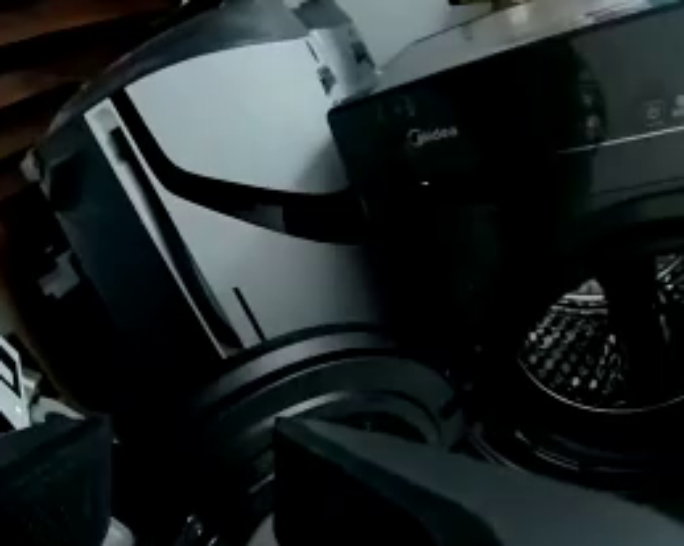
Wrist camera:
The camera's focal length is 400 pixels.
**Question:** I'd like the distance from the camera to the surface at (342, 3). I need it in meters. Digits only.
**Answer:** 1.51

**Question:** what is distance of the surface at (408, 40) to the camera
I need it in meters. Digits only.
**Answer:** 1.57

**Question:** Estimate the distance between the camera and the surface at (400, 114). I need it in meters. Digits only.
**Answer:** 0.38

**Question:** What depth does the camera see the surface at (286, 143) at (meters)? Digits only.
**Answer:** 0.64

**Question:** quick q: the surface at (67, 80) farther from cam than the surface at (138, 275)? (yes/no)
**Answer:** yes

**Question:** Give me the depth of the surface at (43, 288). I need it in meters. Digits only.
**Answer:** 1.31

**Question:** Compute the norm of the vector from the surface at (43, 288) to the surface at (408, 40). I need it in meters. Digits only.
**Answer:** 1.85

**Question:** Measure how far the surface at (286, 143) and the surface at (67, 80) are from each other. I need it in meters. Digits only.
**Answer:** 1.32

